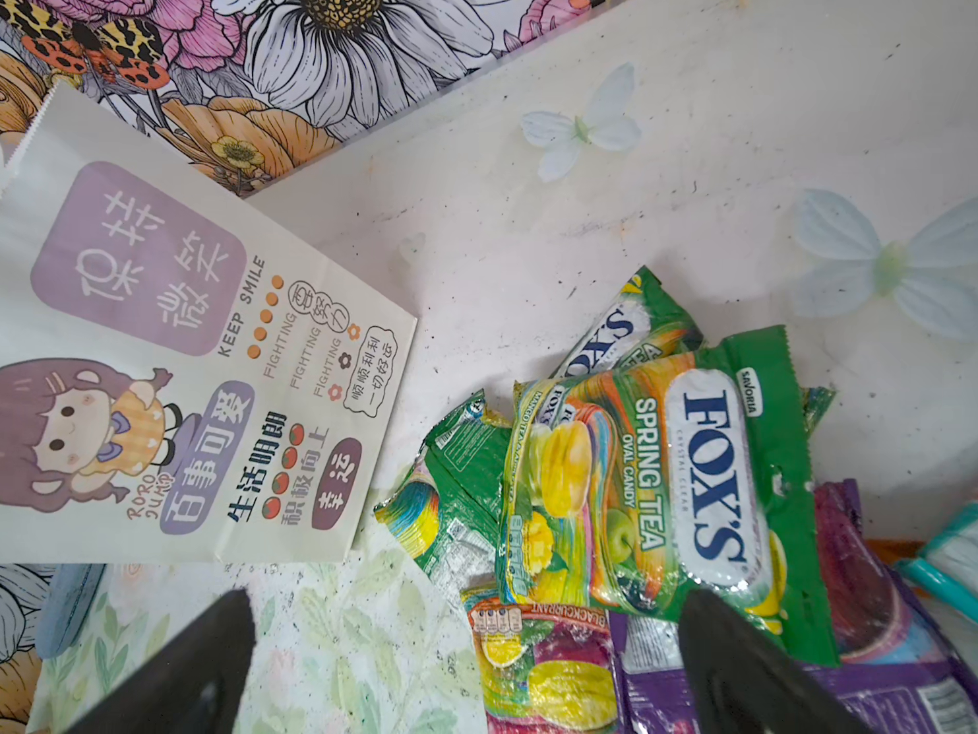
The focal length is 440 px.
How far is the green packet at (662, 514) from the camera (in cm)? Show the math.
Real size ≈ 15.8 cm
Opposite edges: (500, 536), (813, 494)
Size in pixels = sqrt((813 - 500)^2 + (536 - 494)^2) = 316 px
Depth = focal length * real size / size in pixels = 440 * 15.8 / 316 = 22.0 cm
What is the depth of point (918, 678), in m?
0.169
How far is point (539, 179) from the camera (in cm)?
39.2
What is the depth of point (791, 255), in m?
0.280
